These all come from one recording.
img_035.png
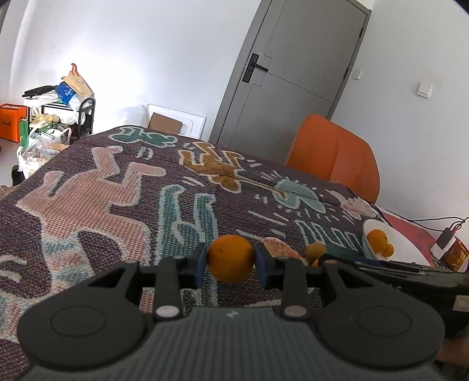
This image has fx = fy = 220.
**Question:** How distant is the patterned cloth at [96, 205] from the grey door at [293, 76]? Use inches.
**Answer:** 66.2

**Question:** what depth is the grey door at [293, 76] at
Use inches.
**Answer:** 57.4

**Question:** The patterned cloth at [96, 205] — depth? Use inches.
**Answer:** 7.9

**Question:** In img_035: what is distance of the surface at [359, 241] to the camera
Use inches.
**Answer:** 13.1

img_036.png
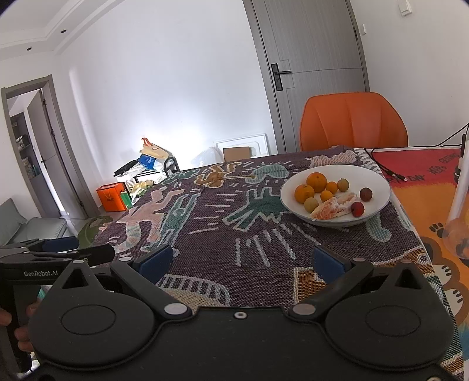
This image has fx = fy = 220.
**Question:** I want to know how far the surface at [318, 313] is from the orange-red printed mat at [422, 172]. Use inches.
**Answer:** 22.6

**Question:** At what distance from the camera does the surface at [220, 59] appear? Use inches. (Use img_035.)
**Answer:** 53.6

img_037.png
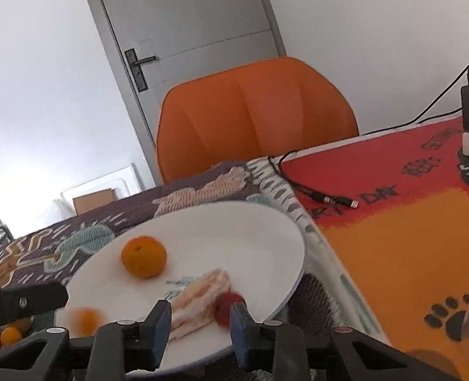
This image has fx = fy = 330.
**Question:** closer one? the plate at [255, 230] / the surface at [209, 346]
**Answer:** surface at [209, 346]

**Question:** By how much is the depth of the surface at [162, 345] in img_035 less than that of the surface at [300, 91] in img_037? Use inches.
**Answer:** 28.9

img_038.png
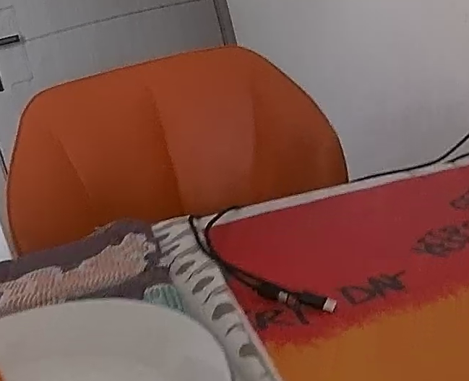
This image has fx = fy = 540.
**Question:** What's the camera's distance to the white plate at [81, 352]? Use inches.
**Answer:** 11.2

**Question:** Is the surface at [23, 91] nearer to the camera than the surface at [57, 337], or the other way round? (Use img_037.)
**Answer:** surface at [57, 337]

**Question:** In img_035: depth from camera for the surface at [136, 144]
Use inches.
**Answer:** 13.6

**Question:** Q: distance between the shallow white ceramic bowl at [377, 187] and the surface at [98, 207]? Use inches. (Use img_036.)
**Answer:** 121.8

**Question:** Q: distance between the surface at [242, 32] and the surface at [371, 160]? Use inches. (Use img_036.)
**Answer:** 63.6

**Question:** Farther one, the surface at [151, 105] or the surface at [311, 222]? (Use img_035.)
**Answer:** surface at [151, 105]

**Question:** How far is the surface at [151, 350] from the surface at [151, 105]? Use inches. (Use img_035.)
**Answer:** 67.7

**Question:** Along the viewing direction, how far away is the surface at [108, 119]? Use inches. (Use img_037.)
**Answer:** 64.2

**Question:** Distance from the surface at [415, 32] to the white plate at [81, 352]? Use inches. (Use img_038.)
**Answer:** 32.7

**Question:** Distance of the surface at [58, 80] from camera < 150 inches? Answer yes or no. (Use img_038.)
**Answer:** yes

